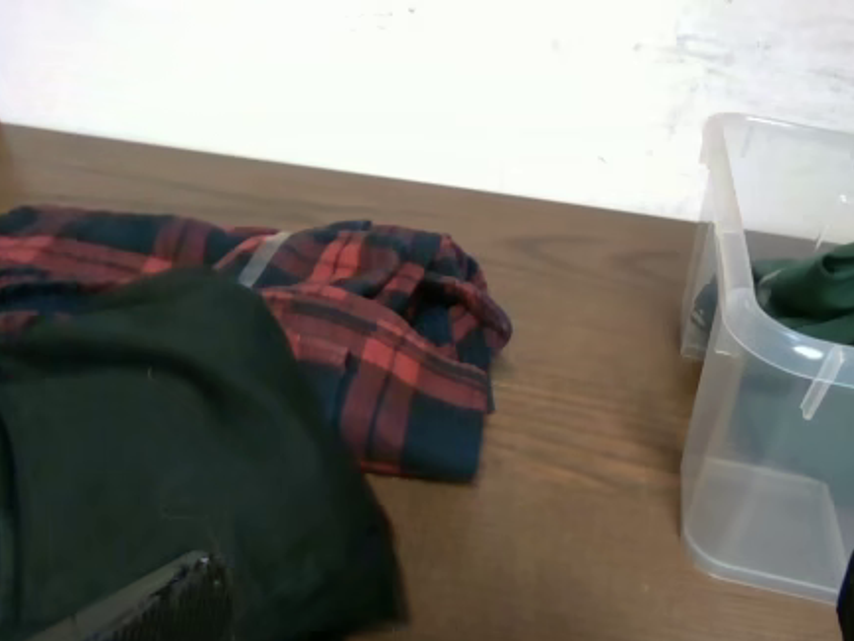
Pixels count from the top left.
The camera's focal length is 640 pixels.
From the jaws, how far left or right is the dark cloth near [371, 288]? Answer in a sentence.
In the left-right direction, the dark cloth near [371, 288] is displaced from the claw by 7.9 cm to the left.
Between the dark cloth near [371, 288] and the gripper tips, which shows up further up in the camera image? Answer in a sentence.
The dark cloth near [371, 288] is further up in the camera image.
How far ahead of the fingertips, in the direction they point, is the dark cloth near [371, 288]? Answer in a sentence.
The approach depth from the fingertips to the dark cloth near [371, 288] is about 24.5 cm.
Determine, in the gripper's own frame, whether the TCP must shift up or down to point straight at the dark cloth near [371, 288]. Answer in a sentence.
For pointing at the dark cloth near [371, 288], the required vertical shift in the tool frame is down.
